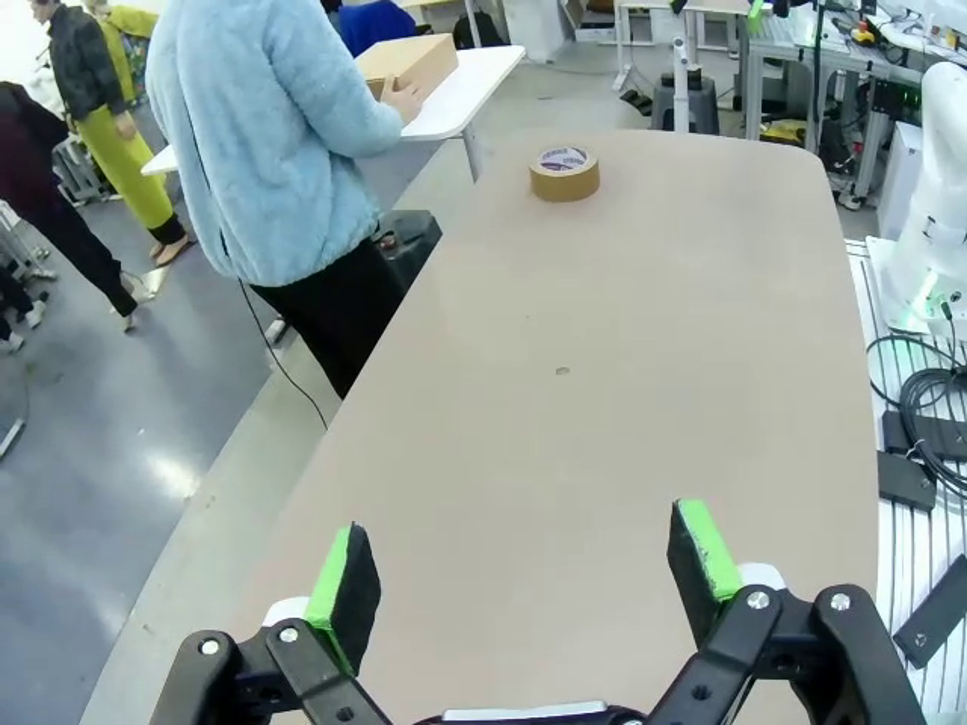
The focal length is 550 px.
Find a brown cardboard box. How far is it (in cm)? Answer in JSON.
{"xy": [425, 59], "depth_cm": 121.0}
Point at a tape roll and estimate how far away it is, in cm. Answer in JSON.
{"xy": [565, 174], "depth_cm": 78.1}
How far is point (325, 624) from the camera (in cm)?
9.7
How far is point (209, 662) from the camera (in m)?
0.081
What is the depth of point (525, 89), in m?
3.365
